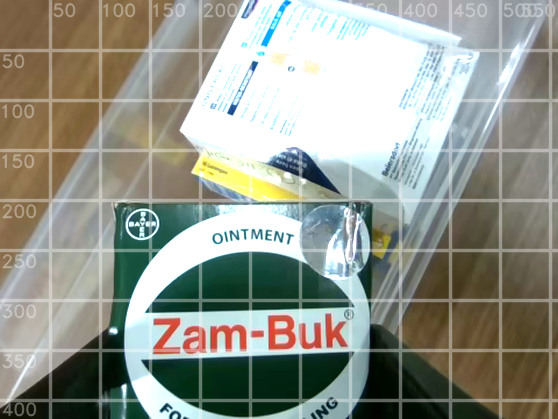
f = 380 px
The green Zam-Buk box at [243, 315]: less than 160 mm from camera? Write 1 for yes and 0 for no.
1

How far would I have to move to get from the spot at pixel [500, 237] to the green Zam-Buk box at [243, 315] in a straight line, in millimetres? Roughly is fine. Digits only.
179

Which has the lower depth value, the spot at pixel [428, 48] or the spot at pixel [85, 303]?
spot at pixel [428, 48]

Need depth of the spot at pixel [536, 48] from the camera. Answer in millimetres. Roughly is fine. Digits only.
232

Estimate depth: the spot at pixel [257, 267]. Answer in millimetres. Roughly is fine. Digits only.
84

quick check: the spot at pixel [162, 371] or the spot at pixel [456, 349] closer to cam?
spot at pixel [162, 371]

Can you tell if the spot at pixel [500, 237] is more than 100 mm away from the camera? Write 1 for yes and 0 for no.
1

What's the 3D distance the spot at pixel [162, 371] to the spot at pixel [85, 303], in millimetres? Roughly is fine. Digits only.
189

